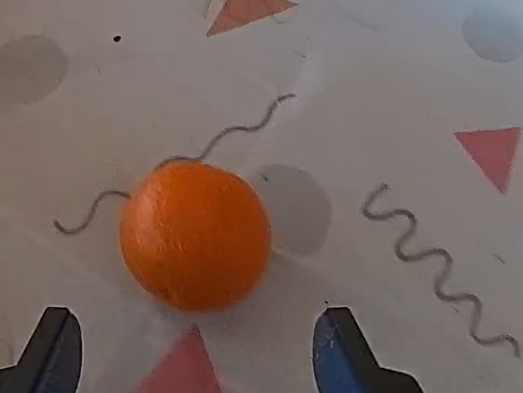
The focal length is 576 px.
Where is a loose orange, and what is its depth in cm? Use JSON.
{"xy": [195, 237], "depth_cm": 13.7}
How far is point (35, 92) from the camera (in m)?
0.197
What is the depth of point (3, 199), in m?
0.177
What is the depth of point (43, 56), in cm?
20.5
